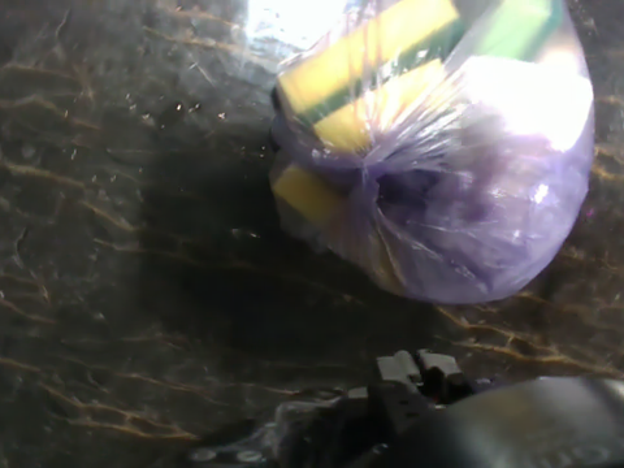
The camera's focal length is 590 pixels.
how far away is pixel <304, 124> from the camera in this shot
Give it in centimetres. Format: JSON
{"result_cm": 31.0}
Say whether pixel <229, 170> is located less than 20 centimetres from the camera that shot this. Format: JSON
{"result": false}
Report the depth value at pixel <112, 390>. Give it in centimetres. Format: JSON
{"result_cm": 44.4}
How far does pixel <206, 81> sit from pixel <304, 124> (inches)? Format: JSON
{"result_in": 4.2}
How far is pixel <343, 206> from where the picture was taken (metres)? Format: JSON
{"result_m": 0.306}
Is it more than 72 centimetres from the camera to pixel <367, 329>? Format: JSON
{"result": false}
